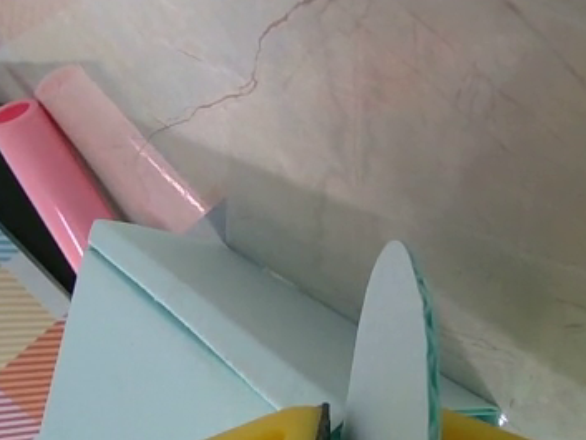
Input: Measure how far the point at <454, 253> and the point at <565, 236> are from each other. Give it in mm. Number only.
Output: 23
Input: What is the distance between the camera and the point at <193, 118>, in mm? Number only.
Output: 134
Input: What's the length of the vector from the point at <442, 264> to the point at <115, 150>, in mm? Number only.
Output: 150
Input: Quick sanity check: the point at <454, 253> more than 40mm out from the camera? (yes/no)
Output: Yes.
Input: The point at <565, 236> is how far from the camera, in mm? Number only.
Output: 67
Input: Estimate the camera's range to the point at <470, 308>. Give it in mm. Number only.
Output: 97
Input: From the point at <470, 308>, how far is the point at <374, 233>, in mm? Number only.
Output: 19
